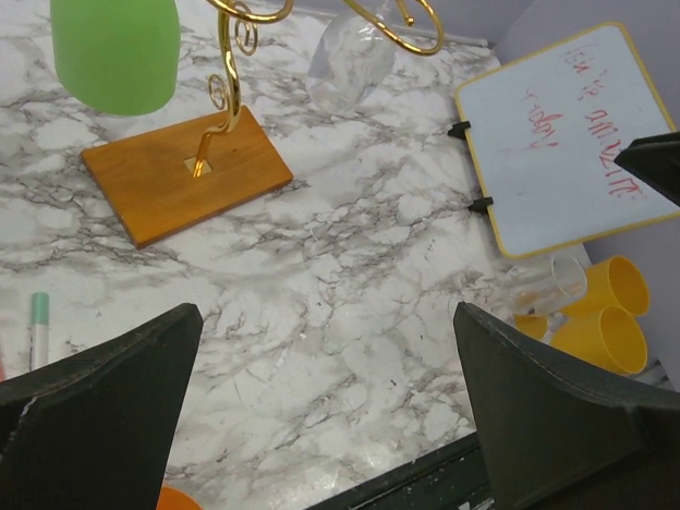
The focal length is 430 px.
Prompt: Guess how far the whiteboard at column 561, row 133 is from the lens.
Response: Roughly 67.9 cm.

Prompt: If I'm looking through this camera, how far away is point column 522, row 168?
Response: Looks like 69.4 cm.

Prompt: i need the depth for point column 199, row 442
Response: 42.2 cm, roughly.

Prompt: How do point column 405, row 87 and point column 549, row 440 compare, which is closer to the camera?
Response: Pretty sure it's point column 549, row 440.

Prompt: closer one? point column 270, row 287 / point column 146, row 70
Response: Point column 146, row 70 is nearer.

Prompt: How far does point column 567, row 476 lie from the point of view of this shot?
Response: It's about 7.4 cm away.

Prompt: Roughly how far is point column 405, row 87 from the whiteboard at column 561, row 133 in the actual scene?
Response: Looks like 27.6 cm.

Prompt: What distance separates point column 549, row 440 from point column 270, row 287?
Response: It comes to 45.2 cm.

